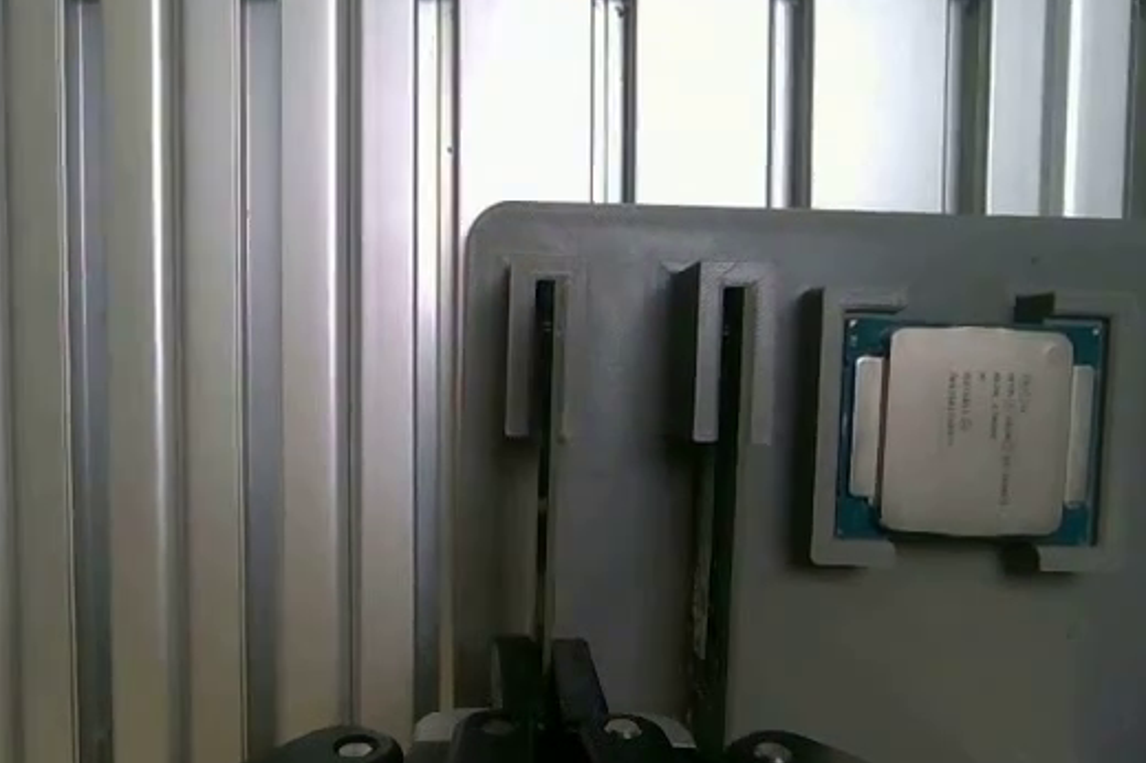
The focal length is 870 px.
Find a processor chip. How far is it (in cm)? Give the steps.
Position in the image: (975, 395)
Edges: (970, 533), (982, 329)
Apparent size = √((982 - 970)² + (533 - 329)²) = 204 px
Actual size ≈ 4.2 cm
Depth = focal length · actual size / apparent size = 870 · 4.2 / 204 = 17.9 cm
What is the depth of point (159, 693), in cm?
19.9
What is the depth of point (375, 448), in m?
0.198
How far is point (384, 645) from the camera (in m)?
0.199
